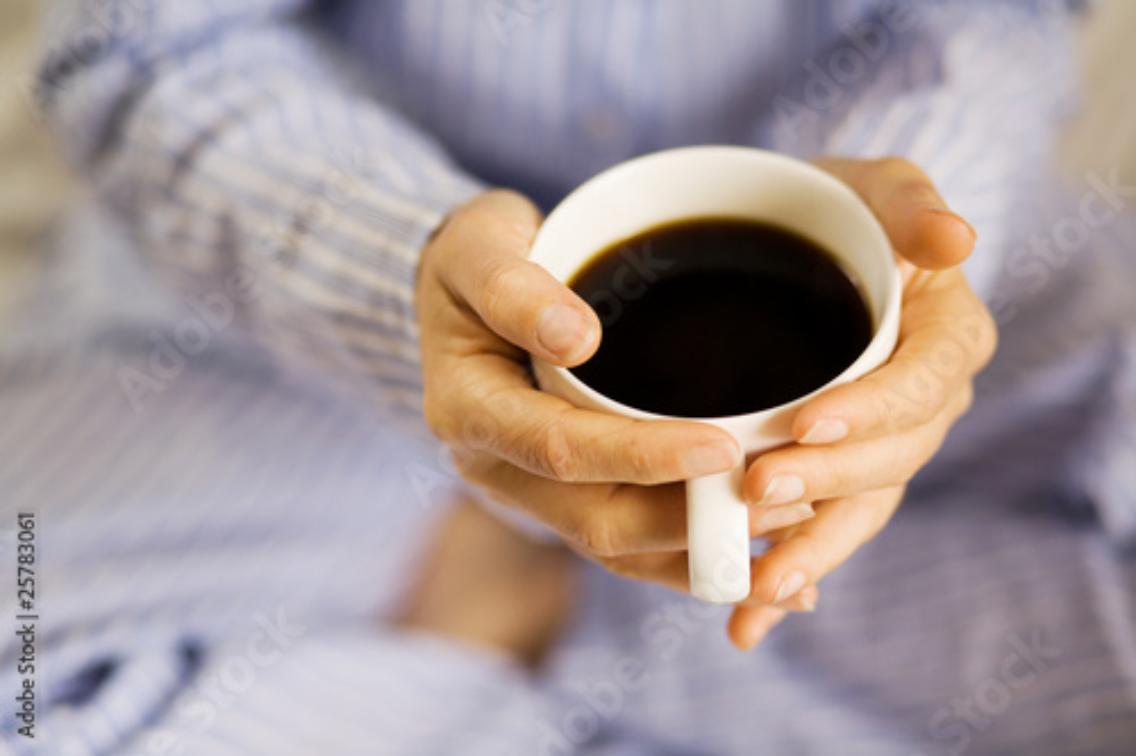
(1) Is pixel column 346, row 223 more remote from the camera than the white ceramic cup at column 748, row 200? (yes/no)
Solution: Yes
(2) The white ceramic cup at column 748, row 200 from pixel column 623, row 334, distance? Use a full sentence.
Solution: The direct distance between the white ceramic cup at column 748, row 200 and pixel column 623, row 334 works out to 4.5 centimetres.
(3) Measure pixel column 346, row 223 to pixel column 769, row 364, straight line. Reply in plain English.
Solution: Straight-line distance, pixel column 346, row 223 to pixel column 769, row 364: 14.6 centimetres.
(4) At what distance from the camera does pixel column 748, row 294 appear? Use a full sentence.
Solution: From the lens, pixel column 748, row 294 is about 31.4 centimetres away.
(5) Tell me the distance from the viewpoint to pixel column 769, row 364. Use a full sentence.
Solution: From the lens, pixel column 769, row 364 is about 29.8 centimetres away.
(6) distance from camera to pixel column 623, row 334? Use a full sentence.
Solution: In this image, the depth of pixel column 623, row 334 is roughly 30.9 centimetres.
